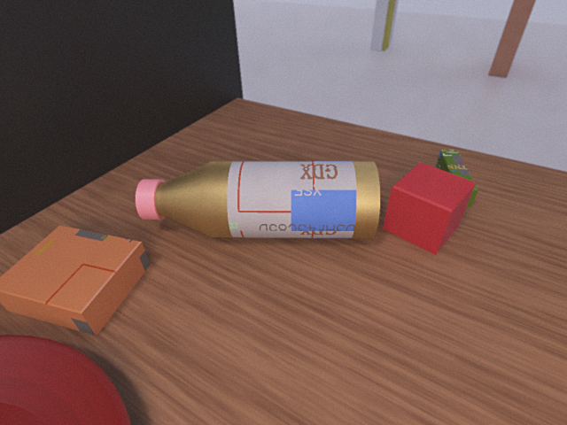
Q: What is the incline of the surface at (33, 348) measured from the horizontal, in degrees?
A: 26
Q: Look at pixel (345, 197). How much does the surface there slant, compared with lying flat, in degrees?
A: 48
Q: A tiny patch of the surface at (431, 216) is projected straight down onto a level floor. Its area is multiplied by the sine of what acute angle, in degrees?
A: 0
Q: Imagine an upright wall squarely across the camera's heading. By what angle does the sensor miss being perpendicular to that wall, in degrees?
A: 50
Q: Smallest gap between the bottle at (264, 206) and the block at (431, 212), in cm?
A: 1.2
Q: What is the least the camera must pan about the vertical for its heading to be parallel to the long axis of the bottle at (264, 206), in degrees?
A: 87
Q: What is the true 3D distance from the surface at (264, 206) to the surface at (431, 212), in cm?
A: 10.9
